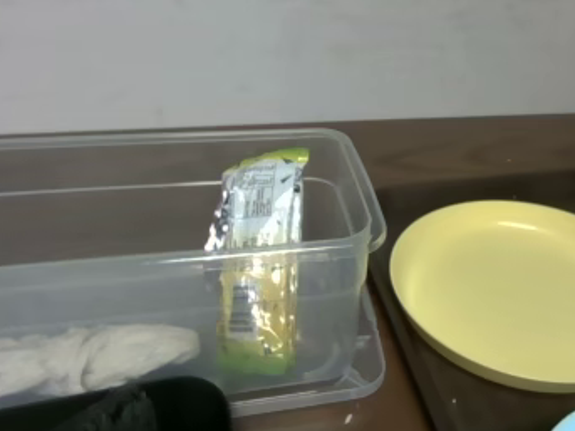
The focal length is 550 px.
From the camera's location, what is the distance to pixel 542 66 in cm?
59.2

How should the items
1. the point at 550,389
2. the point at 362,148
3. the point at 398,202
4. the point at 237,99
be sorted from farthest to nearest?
the point at 237,99, the point at 362,148, the point at 398,202, the point at 550,389

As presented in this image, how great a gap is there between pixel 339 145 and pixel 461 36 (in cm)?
32.8

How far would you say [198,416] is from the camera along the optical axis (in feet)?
0.861

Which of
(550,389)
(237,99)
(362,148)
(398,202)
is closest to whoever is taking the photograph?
(550,389)

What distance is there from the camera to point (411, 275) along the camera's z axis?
1.184 ft

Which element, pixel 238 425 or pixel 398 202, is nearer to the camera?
pixel 238 425

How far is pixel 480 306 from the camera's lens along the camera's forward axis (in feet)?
1.117

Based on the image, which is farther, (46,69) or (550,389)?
(46,69)

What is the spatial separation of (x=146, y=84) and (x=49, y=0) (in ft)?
0.354

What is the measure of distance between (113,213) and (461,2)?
41.1 centimetres

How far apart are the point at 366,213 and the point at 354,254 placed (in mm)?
24

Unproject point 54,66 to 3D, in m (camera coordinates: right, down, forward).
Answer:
(-0.222, -0.145, 0.574)

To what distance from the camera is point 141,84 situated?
0.587 m

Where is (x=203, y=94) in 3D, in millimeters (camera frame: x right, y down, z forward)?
(-84, -126, 594)

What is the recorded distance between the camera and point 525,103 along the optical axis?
24.20 inches

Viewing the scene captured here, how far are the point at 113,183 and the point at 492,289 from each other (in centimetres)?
25.4

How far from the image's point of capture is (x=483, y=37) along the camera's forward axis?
22.55 inches

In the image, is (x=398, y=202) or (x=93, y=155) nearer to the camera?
(x=93, y=155)

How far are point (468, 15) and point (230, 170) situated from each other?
14.44 inches

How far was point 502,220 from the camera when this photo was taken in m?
0.410

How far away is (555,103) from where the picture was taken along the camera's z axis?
2.022 ft

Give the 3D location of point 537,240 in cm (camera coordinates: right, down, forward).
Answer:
(19.1, 1.9, 39.2)
